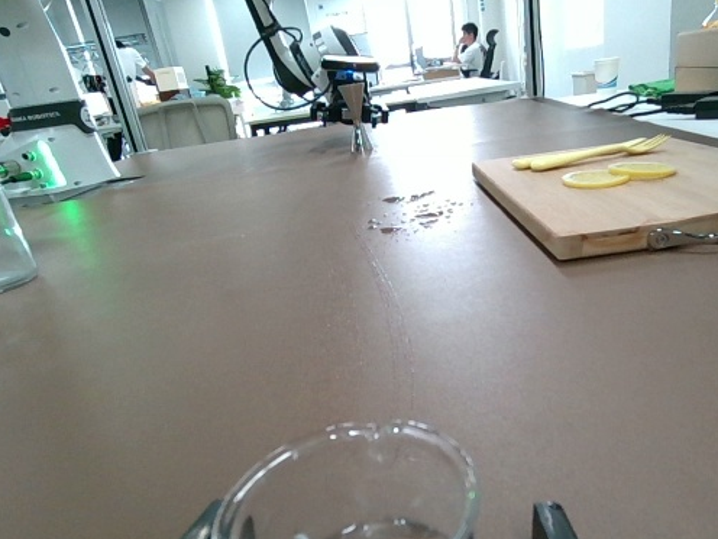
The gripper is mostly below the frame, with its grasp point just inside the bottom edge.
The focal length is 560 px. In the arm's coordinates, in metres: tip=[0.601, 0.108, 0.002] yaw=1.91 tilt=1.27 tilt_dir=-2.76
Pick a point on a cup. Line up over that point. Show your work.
Cup: at (343, 536)
Where the gripper would land: (392, 518)
Error right in the picture ~ -0.012 m
Error up in the picture ~ -0.012 m
Picture right, in the arm's axes = (cos(yaw), sin(yaw)) = (cos(1.91), sin(1.91)) = (-0.333, 0.943)
Picture up, in the arm's axes = (-sin(yaw), cos(yaw)) = (-0.943, -0.333)
Move = error right * picture right + error up * picture up = -0.012 * (-0.333, 0.943) + (-0.012) * (-0.943, -0.333) = (0.015, -0.007) m
Goal = tip + move = (0.601, 0.108) + (0.015, -0.007) = (0.616, 0.101) m
Length of the move = sqrt(0.015**2 + (-0.007)**2) = 0.017 m
Already lined up (within 0.02 m)? 0.017 < 0.02, so yes
